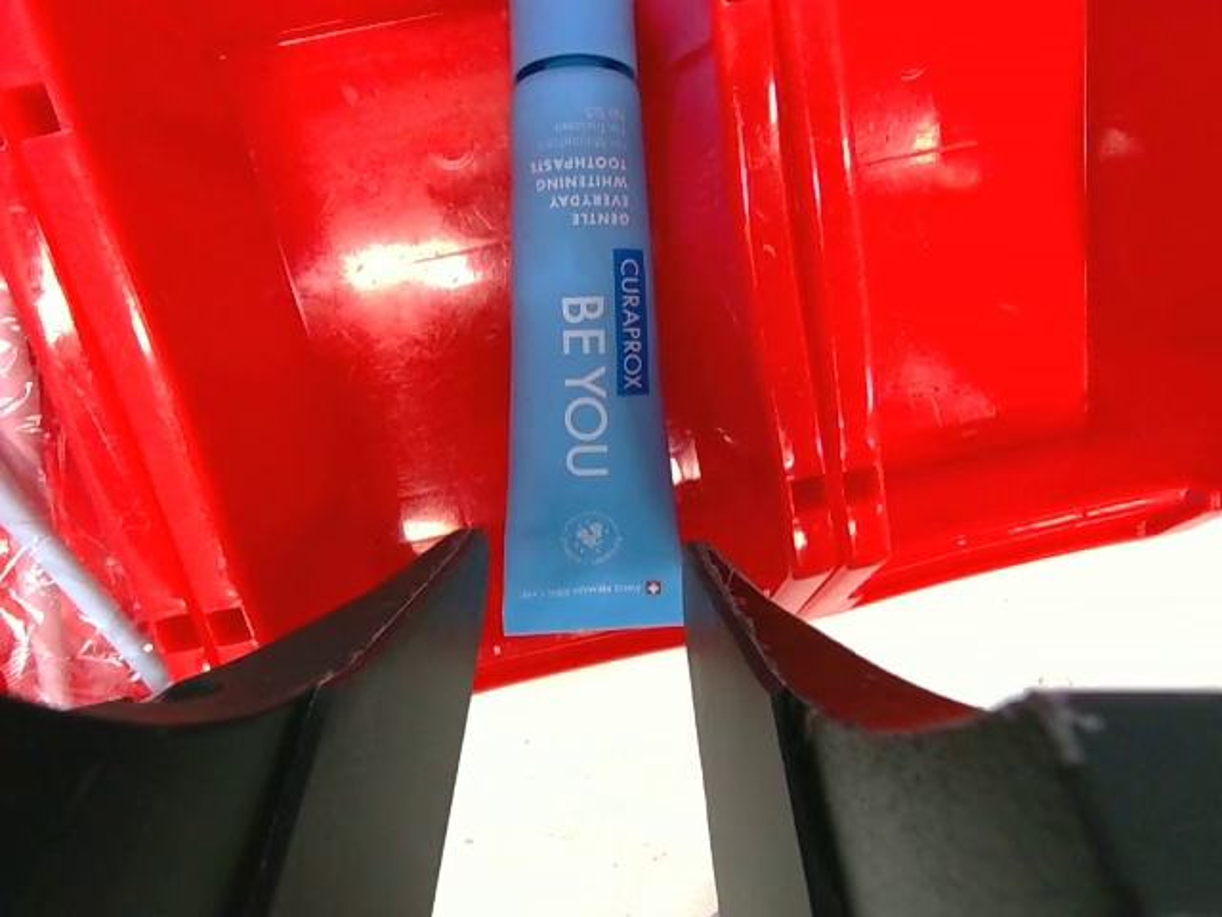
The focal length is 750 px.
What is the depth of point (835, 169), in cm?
12.3
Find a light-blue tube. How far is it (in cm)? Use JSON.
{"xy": [592, 539], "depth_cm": 17.3}
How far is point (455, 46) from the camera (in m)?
0.178
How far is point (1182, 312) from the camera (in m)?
0.184
